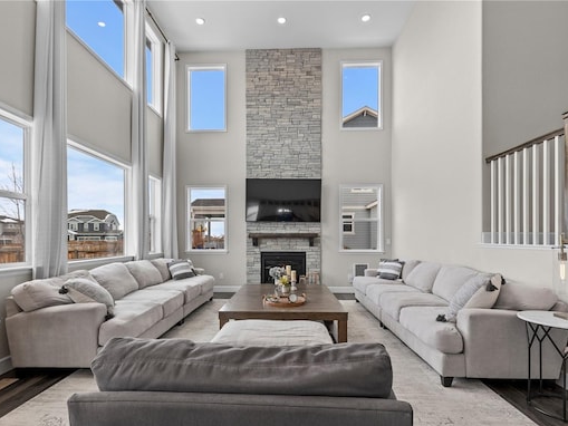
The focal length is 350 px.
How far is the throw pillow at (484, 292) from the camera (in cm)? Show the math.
Edges: (501, 275), (472, 308)
True span ≈ 36.5 cm
Span in the image = √((501 - 472)² + (308 - 275)²) = 44 px
Distance from the camera = focal length × true span / span in the image = 350 × 36.5 / 44 = 290.3 cm
